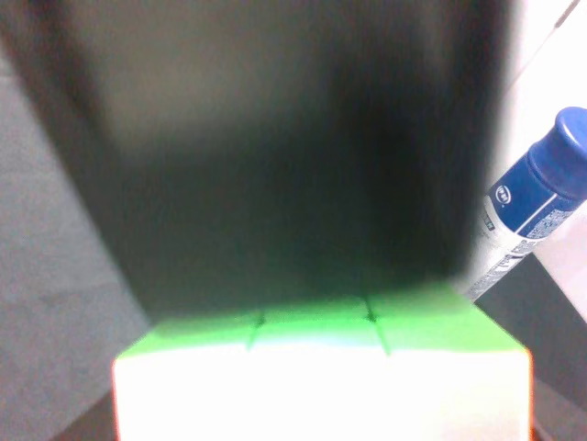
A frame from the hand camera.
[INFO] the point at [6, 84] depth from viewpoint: 0.42 m
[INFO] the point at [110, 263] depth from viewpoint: 0.36 m
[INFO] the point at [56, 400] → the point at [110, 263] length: 0.09 m
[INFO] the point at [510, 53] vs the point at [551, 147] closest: the point at [551, 147]
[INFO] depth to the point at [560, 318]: 0.46 m
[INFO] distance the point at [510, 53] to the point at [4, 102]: 0.39 m
